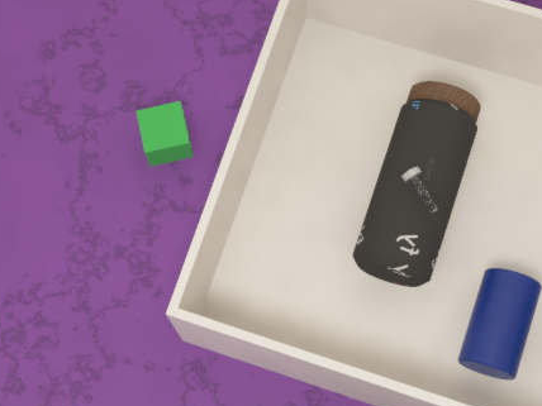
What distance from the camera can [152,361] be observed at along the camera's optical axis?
0.924m

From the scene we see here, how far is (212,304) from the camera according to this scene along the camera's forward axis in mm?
932

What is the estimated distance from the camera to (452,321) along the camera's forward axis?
92.3 cm

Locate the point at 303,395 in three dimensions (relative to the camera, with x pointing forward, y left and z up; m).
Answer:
(0.913, -0.025, -0.151)

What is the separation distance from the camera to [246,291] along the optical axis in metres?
0.934

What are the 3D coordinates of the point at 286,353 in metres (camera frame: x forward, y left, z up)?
(0.802, -0.011, -0.104)

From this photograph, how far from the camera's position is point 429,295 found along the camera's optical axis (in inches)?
36.57

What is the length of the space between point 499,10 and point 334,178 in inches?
7.42

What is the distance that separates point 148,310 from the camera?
0.935 m

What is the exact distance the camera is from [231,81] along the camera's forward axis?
0.986 m

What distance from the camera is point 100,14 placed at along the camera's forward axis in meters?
1.006

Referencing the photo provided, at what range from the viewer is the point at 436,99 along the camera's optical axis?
2.994 ft

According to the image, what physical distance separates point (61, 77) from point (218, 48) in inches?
5.35

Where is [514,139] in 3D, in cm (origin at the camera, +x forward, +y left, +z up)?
(96.2, -19.8, 5.1)

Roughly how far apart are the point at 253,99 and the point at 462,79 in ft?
0.693
